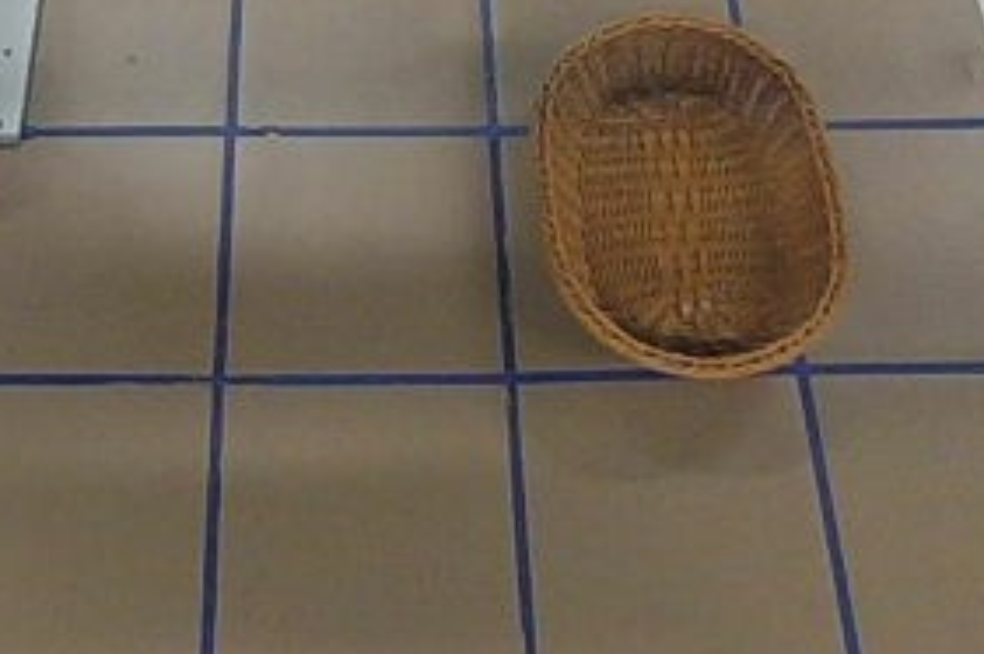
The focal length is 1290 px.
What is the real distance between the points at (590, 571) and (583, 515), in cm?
4.3
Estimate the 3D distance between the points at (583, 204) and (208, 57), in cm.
37.8
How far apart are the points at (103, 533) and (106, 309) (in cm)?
19.0
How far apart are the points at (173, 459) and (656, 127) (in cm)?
51.2
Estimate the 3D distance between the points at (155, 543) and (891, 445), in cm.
58.7
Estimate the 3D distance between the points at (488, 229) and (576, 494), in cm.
24.3
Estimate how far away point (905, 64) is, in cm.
120.9
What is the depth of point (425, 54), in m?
1.225
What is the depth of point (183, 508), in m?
1.010
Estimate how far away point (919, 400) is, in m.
1.048
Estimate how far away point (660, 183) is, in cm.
112.9
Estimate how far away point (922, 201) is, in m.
1.139
